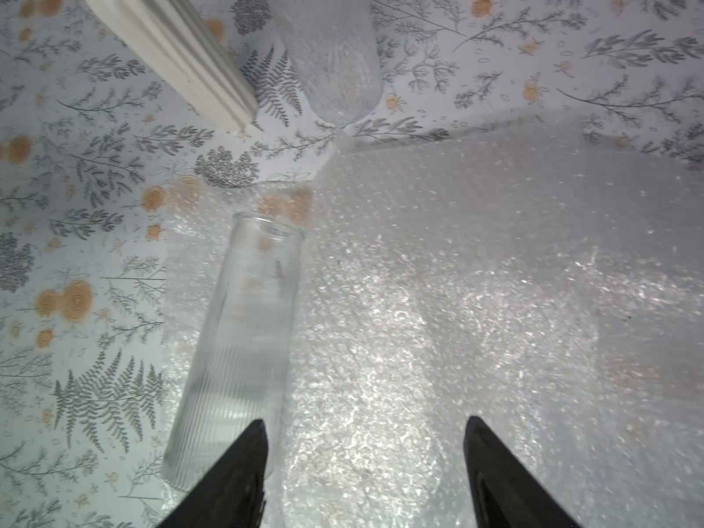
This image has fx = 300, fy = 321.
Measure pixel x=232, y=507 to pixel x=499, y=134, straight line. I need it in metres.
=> 0.332 metres
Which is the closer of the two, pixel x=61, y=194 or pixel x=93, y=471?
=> pixel x=93, y=471
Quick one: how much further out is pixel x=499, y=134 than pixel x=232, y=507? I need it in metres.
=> 0.219 metres
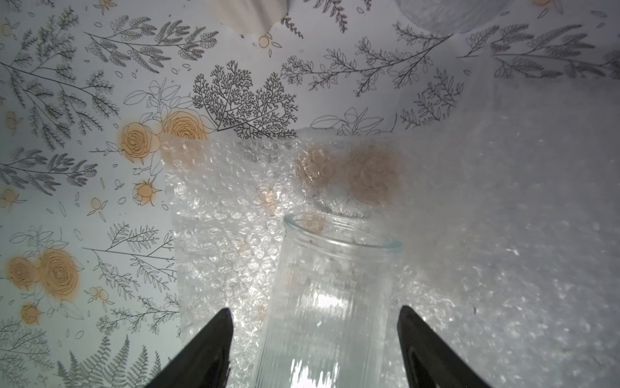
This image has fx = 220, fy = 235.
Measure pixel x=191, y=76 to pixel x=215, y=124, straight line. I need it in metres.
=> 0.037 metres
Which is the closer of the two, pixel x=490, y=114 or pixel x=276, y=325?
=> pixel x=490, y=114
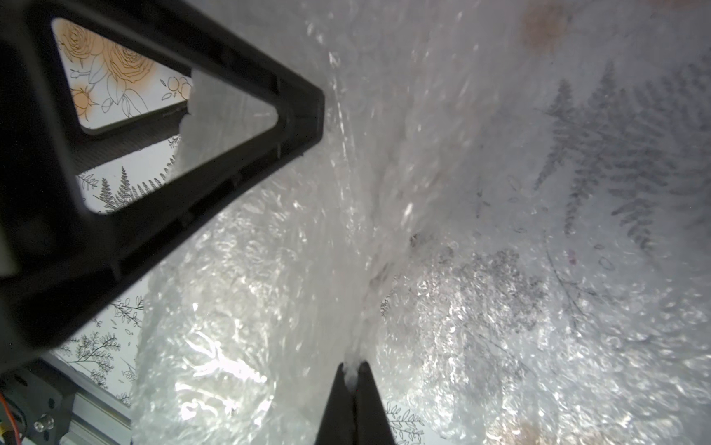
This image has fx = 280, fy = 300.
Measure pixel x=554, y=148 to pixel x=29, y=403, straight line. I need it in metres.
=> 0.424 metres
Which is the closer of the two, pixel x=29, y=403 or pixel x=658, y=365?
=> pixel x=658, y=365
